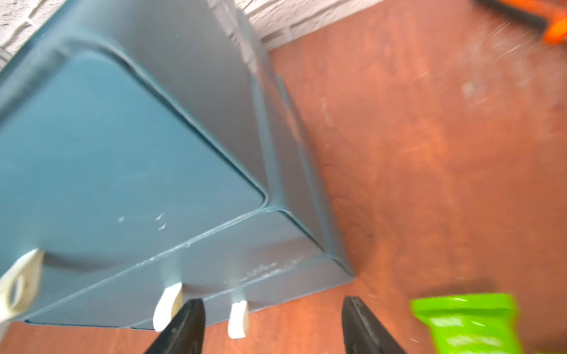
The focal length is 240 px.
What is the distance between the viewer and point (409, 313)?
0.18 m

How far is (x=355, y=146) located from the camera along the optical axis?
27.2 cm

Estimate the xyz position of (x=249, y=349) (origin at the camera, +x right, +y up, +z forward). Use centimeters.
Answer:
(-3.1, -14.7, 22.3)

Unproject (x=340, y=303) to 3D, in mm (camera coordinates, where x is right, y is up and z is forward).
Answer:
(48, -99, 206)

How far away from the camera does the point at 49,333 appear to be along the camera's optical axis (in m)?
0.39

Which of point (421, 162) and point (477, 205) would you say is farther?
point (421, 162)

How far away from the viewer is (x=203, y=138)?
0.07 meters

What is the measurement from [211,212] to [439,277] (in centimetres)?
17.9

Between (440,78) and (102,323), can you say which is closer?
(102,323)

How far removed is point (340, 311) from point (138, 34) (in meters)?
0.21

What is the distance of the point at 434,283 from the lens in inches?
7.25

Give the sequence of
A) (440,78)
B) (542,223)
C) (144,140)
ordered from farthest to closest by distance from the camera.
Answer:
1. (440,78)
2. (542,223)
3. (144,140)

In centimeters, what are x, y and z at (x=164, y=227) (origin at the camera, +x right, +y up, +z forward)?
(-4.8, -1.9, 9.7)

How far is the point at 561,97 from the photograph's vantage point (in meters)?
0.20

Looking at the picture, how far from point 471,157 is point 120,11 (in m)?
0.25

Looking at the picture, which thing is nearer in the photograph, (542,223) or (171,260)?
(171,260)

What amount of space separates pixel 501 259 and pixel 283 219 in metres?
0.17

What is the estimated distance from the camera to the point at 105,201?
0.266 ft

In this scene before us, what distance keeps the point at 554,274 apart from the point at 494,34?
0.22m

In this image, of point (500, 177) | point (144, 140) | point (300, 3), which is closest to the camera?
point (144, 140)

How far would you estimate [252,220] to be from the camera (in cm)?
10.5

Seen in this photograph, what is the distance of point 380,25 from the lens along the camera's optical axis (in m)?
0.35

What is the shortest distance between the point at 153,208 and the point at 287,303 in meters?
0.18
